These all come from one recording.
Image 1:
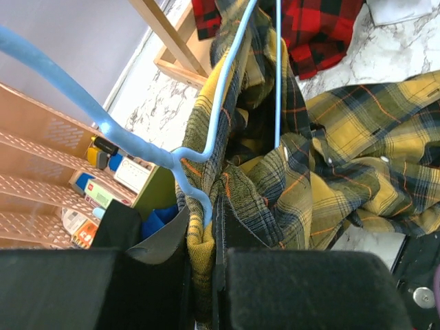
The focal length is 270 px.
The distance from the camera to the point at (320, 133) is 0.403 metres.
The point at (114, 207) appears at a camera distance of 0.412 metres.
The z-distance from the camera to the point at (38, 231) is 0.564 metres.
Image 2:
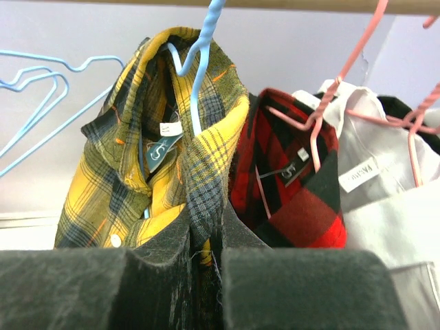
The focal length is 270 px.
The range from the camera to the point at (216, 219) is 0.105 metres.
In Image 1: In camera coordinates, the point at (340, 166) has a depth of 0.389 metres.
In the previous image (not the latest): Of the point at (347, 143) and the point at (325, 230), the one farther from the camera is the point at (347, 143).
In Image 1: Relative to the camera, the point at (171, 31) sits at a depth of 0.471 metres.
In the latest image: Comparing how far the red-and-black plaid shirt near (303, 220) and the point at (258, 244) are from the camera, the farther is the red-and-black plaid shirt near (303, 220).
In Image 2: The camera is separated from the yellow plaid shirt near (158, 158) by 0.182 metres.
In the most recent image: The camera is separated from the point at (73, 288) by 0.031 metres.
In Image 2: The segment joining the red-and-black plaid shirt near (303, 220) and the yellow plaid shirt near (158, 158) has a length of 0.103 metres.
